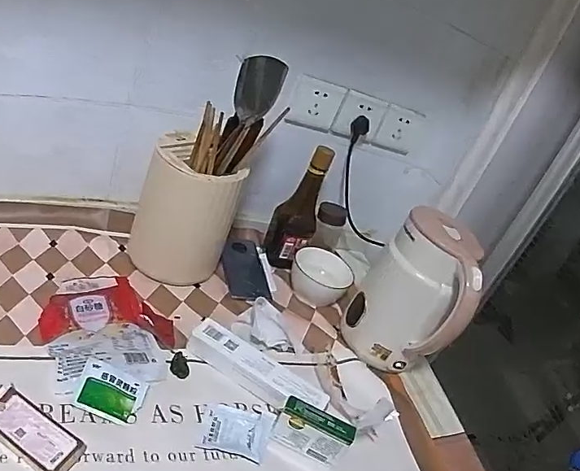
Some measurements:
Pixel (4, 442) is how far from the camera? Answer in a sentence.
Relative to the camera, pixel (4, 442) sits at a depth of 45.3 centimetres.
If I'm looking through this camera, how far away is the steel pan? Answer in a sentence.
I can't tell, because I don't see any steel pan.
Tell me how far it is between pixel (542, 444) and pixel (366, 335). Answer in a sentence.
The direct distance between pixel (542, 444) and pixel (366, 335) works out to 42.6 centimetres.
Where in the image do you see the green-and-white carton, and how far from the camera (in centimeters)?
(316, 436), 58.6 centimetres
